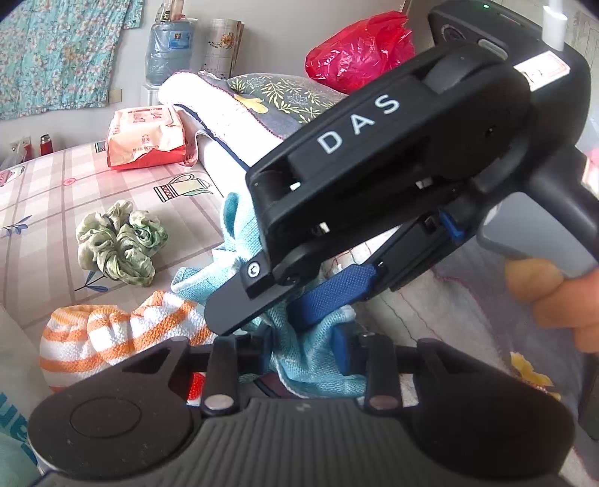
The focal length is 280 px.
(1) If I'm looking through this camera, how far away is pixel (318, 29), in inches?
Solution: 63.5 inches
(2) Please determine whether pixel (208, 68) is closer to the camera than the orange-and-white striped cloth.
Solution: no
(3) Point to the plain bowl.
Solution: I can't see the plain bowl here.
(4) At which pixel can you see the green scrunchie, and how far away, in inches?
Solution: (116, 244), 7.5 inches
